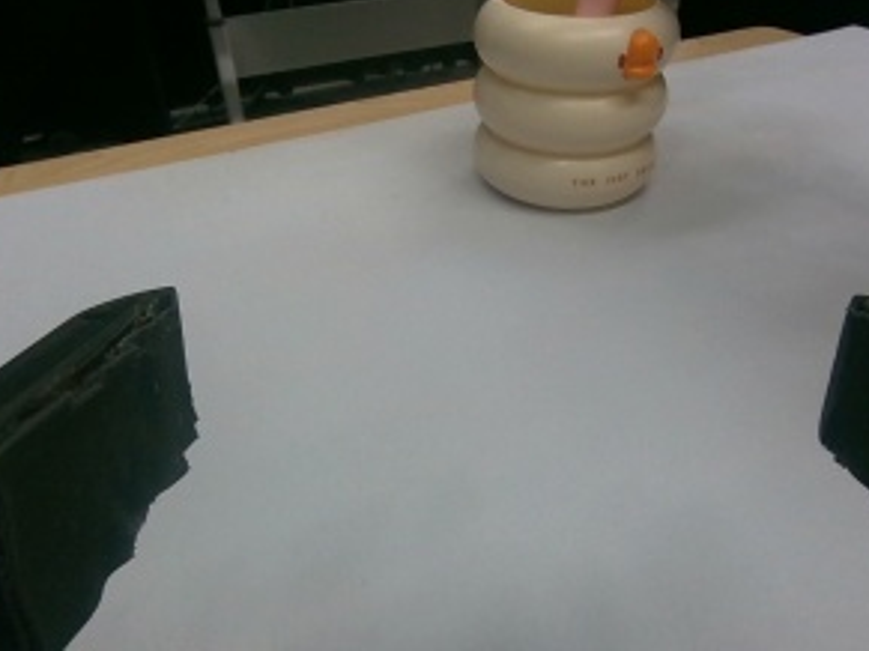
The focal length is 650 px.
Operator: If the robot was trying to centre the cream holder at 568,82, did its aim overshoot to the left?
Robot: yes
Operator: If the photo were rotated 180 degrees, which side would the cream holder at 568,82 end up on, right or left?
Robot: left
